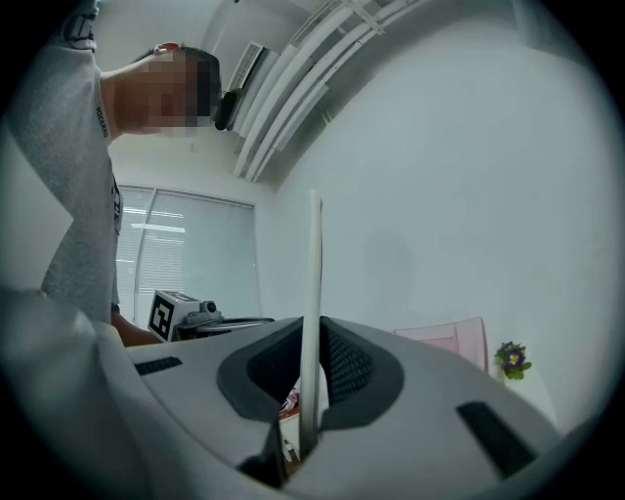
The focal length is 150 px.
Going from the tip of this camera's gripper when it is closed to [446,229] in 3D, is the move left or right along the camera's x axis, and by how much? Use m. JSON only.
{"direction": "right", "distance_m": 0.542}

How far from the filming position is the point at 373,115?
70.5 centimetres

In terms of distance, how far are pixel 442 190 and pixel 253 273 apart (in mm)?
1468

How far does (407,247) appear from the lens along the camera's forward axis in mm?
594

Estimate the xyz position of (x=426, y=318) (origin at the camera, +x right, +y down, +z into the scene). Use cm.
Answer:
(47.2, 29.7, 49.5)

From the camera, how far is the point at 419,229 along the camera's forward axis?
0.557 metres

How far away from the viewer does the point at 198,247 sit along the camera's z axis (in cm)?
108.6

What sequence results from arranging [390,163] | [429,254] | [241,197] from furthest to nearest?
[241,197]
[390,163]
[429,254]

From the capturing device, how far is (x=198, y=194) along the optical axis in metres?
1.167

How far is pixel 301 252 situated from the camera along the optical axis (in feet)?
3.943

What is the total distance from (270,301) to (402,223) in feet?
4.019

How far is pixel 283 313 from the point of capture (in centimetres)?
132.5

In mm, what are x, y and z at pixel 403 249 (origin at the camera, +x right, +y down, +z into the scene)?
(408, 7, 608)

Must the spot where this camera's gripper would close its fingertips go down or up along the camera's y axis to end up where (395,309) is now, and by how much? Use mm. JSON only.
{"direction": "down", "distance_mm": 230}

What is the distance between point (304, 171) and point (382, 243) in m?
0.997

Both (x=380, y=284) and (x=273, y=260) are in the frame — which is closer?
(x=380, y=284)

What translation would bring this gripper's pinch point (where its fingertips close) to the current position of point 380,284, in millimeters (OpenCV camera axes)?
(334, 127, 570)

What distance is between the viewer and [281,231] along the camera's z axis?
4.928ft

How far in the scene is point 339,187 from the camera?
92.6 cm

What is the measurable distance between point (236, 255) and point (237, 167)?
956 mm

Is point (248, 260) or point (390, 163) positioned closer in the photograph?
point (390, 163)

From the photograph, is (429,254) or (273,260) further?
(273,260)

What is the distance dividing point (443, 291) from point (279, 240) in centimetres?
139.3

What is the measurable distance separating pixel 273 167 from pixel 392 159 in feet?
5.408

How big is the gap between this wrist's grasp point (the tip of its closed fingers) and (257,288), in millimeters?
1334

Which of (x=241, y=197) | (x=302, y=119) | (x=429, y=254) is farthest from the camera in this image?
(x=241, y=197)

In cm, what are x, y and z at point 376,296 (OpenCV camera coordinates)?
(31.2, 24.1, 68.2)
